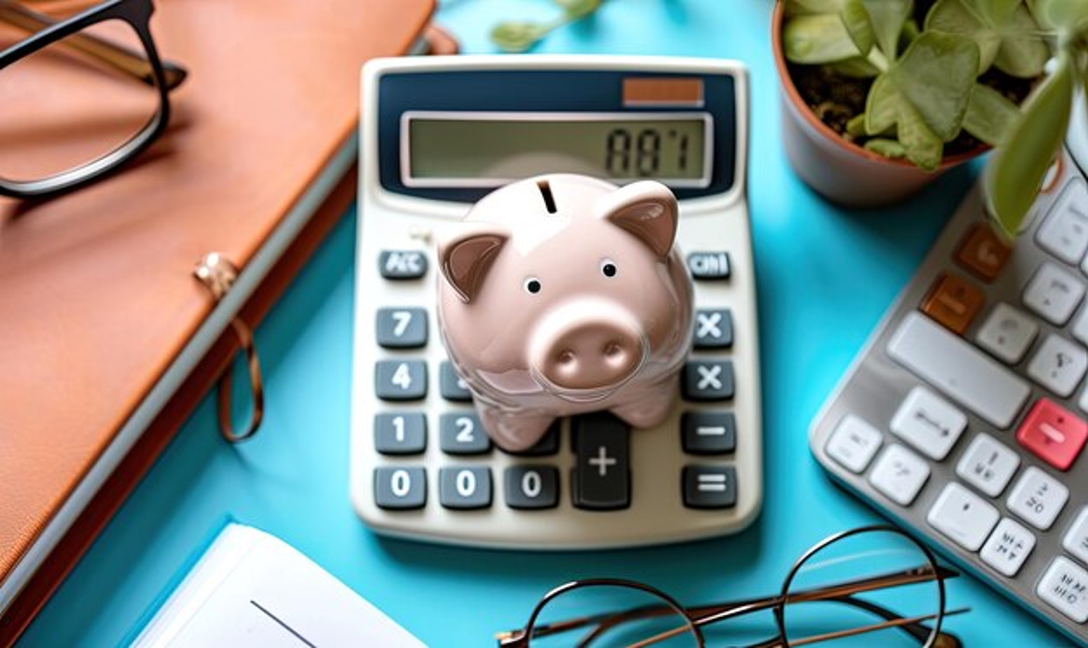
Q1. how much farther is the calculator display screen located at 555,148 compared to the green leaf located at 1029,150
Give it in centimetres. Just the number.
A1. 13.5

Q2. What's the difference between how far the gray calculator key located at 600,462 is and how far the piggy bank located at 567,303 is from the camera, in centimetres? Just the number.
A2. 8.1

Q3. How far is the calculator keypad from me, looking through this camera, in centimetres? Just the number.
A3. 57.2

